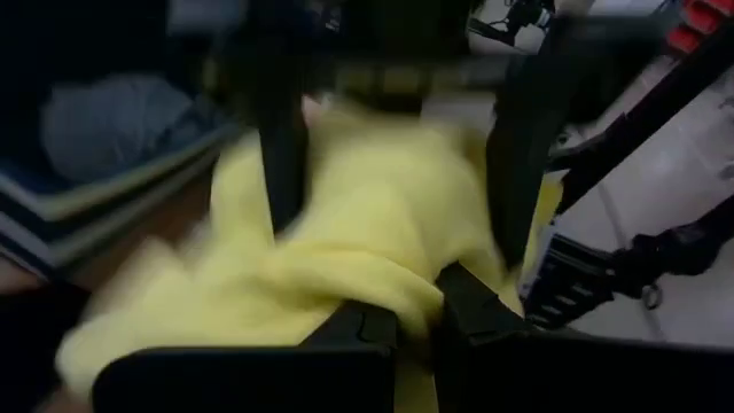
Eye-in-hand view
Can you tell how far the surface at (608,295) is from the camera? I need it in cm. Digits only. 78.4
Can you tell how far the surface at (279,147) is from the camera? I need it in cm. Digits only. 13.4
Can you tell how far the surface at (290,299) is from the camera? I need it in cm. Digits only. 9.1
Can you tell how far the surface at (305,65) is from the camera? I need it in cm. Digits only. 14.4
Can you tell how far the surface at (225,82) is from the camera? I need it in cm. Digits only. 13.7
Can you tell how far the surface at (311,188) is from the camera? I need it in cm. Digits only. 13.1
